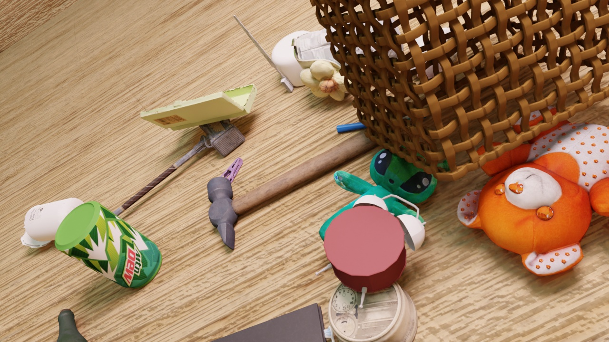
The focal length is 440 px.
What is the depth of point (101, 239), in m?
0.63
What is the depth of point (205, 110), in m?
0.77
